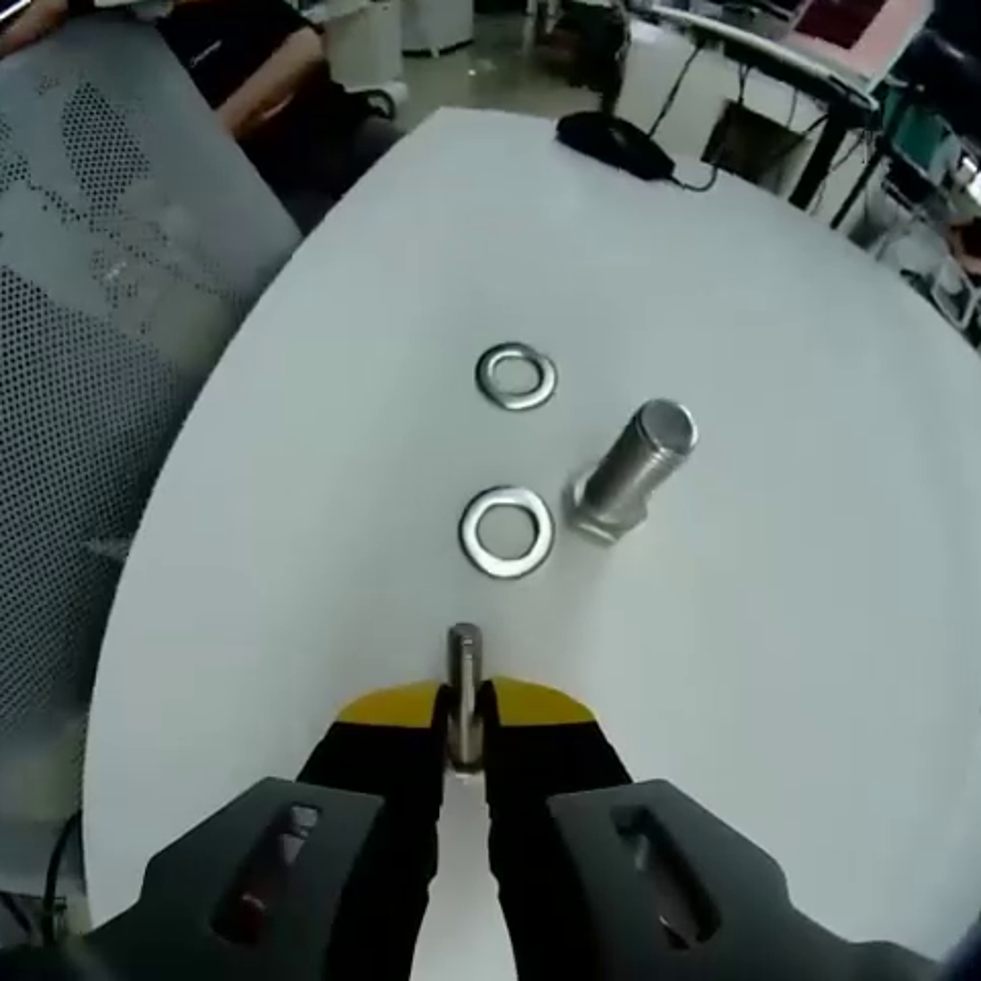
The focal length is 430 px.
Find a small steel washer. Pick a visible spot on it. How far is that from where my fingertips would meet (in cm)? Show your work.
Where the fingertips would meet: at (486, 666), depth: about 12.8 cm
Small steel washer: at (520, 499), depth: about 16.9 cm
Ahead = object depth - fingertip depth = 16.9 - 12.8 = 4.1 cm
Right of the fingertips: about 1.6 cm
Down from the fingertips: about -5.1 cm
Distance = sqrt(ahead^2 + right^2 + down^2) = sqrt(4.1^2 + 1.6^2 + (-5.1)^2) = 6.7 cm
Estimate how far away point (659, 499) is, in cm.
16.9
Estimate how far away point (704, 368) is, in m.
0.194
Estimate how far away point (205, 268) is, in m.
0.197
